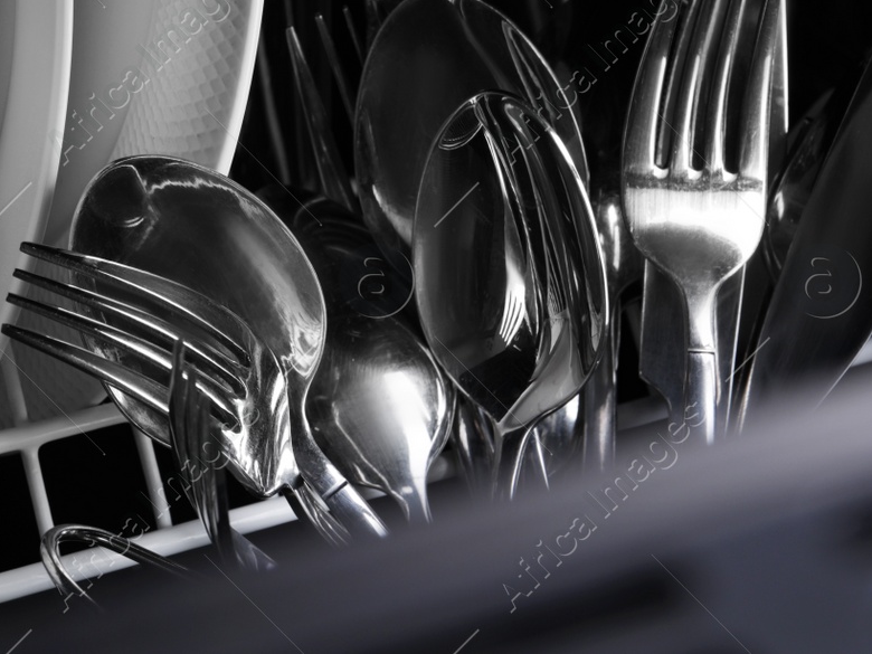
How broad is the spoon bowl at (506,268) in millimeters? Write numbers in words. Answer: thirty-four millimetres
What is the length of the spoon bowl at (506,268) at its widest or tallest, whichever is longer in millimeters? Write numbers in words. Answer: seventy-four millimetres
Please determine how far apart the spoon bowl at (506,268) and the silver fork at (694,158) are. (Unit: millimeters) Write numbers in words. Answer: forty-four millimetres
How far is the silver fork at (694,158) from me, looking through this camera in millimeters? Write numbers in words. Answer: three hundred eighty-three millimetres
